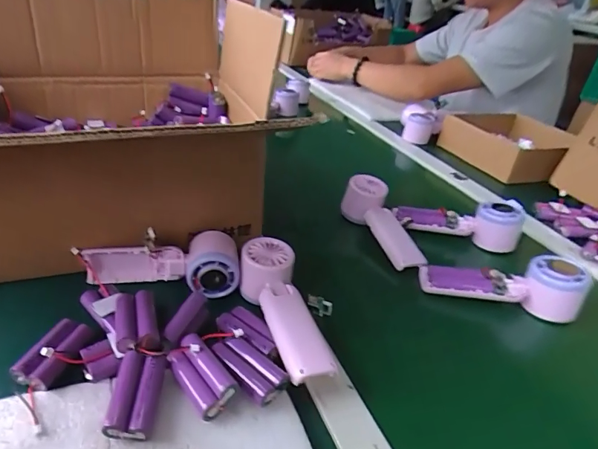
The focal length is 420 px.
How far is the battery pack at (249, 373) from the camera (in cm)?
35.4
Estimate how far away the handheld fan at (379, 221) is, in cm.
57.5
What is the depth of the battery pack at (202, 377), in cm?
34.1
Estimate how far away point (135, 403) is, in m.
0.32
